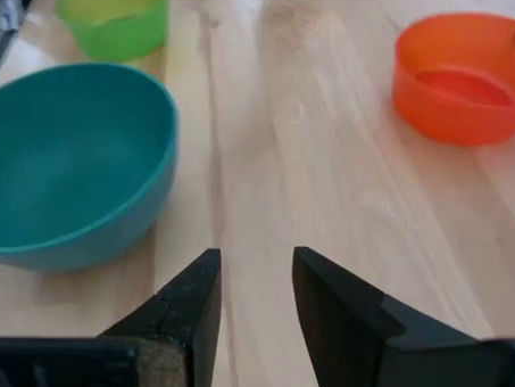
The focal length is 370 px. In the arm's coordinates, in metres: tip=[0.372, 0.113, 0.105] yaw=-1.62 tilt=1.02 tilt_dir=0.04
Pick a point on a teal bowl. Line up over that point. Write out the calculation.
Teal bowl: pixel (49, 163)
Where the gripper would land: (270, 356)
Error right in the image ≈ -0.150 m
Error up in the image ≈ 0.133 m
Image right, in the arm's axes = (cos(yaw), sin(yaw)) = (cos(-1.62), sin(-1.62)) = (-0.049, -0.999)
Image up, in the arm's axes = (-sin(yaw), cos(yaw)) = (0.999, -0.049)
Move = error right × image right + error up × image up = -0.150 × (-0.049, -0.999) + 0.133 × (0.999, -0.049) = (0.140, 0.143) m
New position = tip + move = (0.372, 0.113) + (0.140, 0.143) = (0.512, 0.256) m
Length of the move = √(0.140² + 0.143²) = 0.200 m
Lined up to begin with (within 0.02 m)? 0.200 ≥ 0.02, so no
